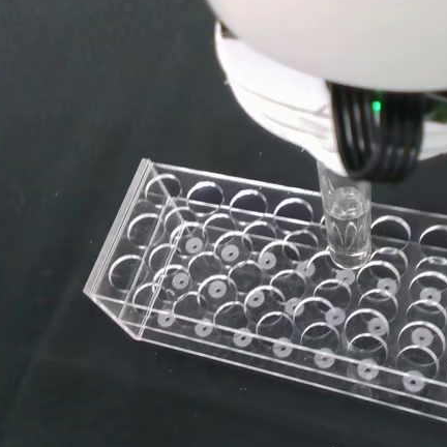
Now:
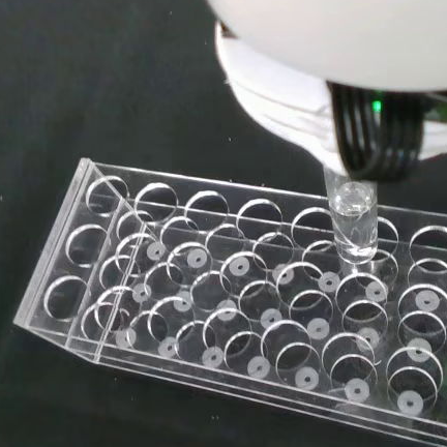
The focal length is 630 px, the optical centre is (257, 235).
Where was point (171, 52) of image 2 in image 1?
[211, 75]
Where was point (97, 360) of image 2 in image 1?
[140, 335]
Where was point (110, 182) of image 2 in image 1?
[162, 181]
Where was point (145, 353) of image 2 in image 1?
[182, 332]
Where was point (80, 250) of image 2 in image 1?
[137, 235]
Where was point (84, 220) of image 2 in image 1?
[143, 210]
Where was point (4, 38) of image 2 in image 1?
[62, 57]
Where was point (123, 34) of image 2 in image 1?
[169, 58]
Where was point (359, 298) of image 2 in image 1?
[372, 289]
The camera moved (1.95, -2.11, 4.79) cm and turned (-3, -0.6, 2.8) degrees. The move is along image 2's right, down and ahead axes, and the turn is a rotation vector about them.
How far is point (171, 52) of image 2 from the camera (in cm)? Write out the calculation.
In image 1: (211, 75)
Lens distortion: small
Without the rotation = (211, 75) rotated by (3, 0.6, -2.8) degrees = (208, 42)
Disparity in x = 208 − 171 = 37 px
Pixels from centre = 208 − 257 = -49 px
Depth = (focal length × move right − pixels from centre × move ahead) / disparity = (630 × 1.95 − (-49) × 4.79) / 37 = (1228.5 − (-234.71)) / 37 = 1463.21 / 37 = 39.5 cm
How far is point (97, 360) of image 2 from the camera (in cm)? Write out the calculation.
In image 1: (140, 335)
Lens distortion: small
Without the rotation = (140, 335) rotated by (3, 0.6, -2.8) degrees = (152, 307)
Disparity in x = 152 − 97 = 55 px
Pixels from centre = 152 − 257 = -105 px
Depth = (focal length × move right − pixels from centre × move ahead) / disparity = (630 × 1.95 − (-105) × 4.79) / 55 = (1228.5 − (-502.95)) / 55 = 1731.45 / 55 = 31.5 cm
